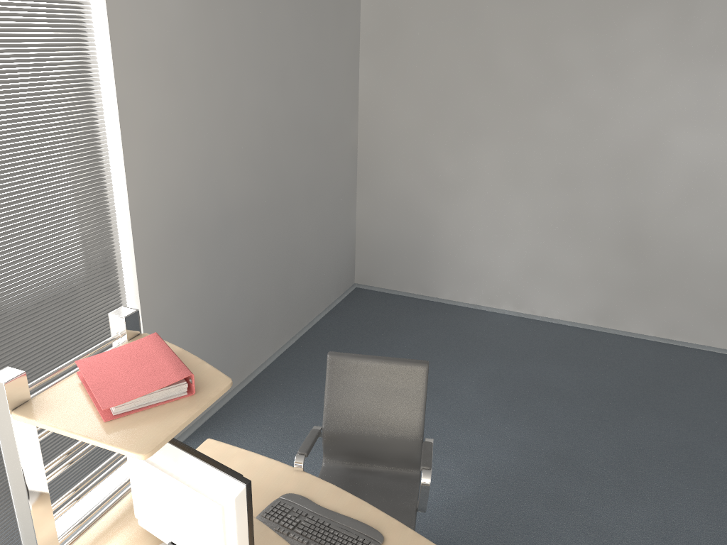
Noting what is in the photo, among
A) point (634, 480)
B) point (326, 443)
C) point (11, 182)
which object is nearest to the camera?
point (11, 182)

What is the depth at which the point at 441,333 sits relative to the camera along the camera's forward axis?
18.3 ft

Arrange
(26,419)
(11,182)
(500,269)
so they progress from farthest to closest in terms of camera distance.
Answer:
(500,269) → (11,182) → (26,419)

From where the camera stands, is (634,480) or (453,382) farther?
(453,382)

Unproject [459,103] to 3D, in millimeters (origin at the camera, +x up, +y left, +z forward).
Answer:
(1487, -845, 5530)

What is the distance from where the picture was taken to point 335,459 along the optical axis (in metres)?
3.08

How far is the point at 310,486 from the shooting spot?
102 inches

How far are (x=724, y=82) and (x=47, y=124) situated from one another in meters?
4.62

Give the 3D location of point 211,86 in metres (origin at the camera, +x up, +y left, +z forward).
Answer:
(1.11, 0.91, 3.78)

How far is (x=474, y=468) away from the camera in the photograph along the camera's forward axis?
3866 millimetres

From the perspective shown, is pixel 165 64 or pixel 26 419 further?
pixel 165 64

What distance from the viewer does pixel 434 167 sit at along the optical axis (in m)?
5.81

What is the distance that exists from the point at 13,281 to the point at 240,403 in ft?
6.60

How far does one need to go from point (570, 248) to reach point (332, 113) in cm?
240

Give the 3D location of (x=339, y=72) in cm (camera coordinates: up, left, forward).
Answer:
(172, 21, 539)

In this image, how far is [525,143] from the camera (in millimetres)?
5434

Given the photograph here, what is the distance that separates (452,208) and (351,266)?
120cm

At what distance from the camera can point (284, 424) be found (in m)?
4.24

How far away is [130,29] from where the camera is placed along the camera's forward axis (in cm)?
310

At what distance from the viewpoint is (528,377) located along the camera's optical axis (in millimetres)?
4890

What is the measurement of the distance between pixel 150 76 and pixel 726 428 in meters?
4.29

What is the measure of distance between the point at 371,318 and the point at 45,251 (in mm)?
3323

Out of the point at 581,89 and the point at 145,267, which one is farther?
the point at 581,89
